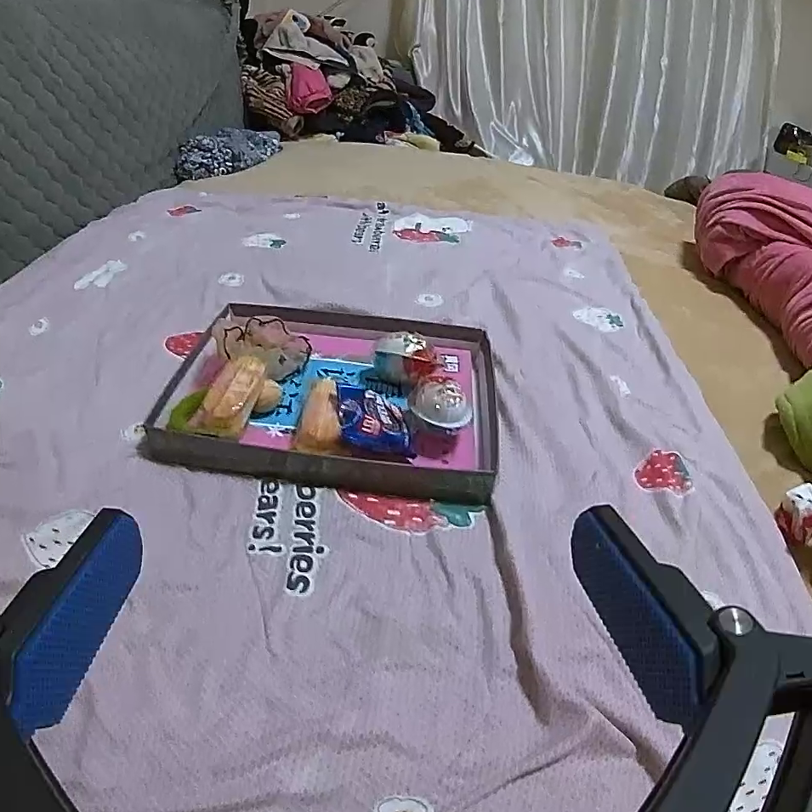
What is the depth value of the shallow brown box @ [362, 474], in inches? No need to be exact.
Roughly 16 inches from the viewpoint.
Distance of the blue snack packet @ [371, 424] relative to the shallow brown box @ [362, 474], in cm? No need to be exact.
Best guess: 4 centimetres.
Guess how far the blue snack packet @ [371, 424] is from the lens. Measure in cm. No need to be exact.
I'd say 43 centimetres.
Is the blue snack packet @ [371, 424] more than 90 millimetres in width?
No.
